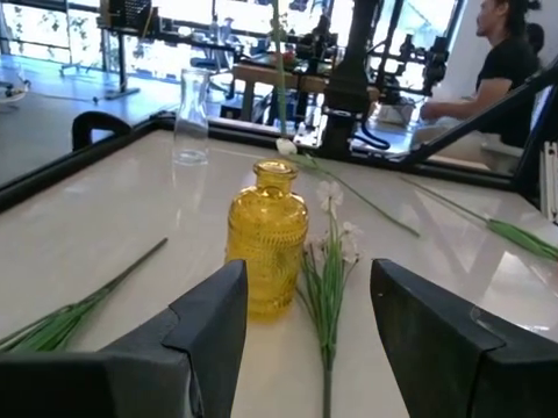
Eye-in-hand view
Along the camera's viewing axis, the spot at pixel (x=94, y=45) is 407.4 centimetres out.
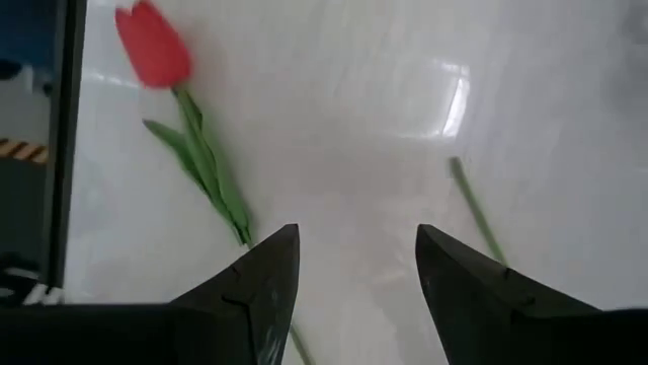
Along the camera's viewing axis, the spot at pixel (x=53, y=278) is 22.8 centimetres out.
